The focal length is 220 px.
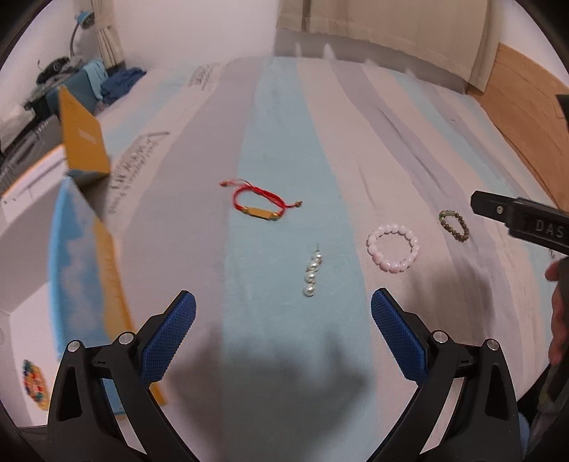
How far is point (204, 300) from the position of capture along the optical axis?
0.20 m

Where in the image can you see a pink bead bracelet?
[393,247]

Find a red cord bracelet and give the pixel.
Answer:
(261,203)

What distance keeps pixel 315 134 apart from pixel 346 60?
84.4 centimetres

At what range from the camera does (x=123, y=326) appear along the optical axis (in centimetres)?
15.6

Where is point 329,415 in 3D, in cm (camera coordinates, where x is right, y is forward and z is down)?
(4.2, 14.3, 16.4)

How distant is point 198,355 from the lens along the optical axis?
0.17 m

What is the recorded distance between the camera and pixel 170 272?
215mm

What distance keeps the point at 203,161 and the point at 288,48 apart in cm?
90.9

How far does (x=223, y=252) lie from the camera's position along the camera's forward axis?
9.20 inches

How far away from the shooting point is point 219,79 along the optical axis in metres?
0.64

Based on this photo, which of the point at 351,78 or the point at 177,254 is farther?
the point at 351,78

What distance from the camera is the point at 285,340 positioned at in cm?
18.5

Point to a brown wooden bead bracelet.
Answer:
(454,224)

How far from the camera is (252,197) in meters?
0.28

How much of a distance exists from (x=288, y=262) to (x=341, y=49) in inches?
44.65

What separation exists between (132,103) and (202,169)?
0.65 m

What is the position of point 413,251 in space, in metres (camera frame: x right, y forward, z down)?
(0.161, 0.235, 0.022)

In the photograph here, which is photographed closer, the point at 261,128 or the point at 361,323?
the point at 361,323

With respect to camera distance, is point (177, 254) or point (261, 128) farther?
point (261, 128)

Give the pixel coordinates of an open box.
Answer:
[84,235]
